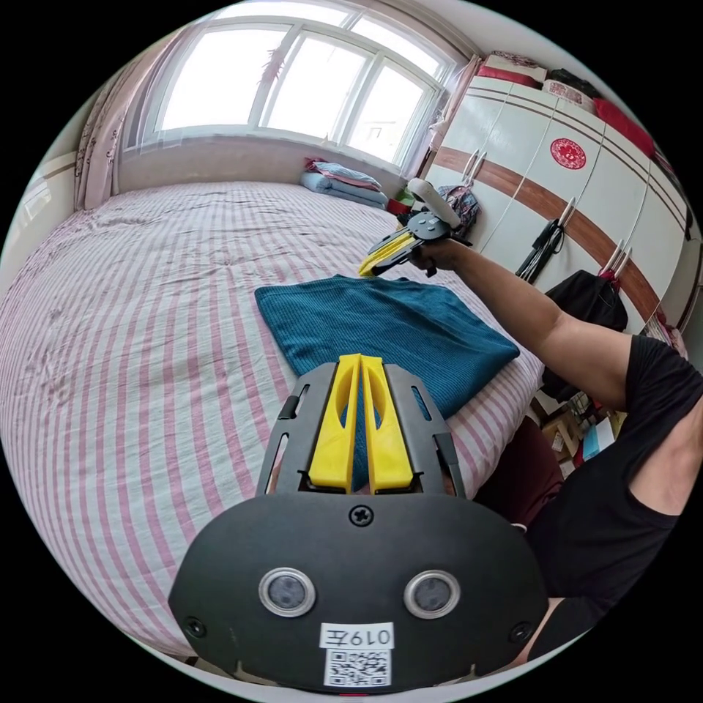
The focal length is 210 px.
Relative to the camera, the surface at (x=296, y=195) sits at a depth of 106.5cm.
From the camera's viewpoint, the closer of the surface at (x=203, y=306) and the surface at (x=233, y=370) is the surface at (x=233, y=370).
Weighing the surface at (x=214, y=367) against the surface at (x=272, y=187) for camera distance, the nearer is the surface at (x=214, y=367).
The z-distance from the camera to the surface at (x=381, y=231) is 96.6cm.
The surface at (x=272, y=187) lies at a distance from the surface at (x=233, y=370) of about 163.8cm.
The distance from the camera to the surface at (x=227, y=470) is 17.4cm.
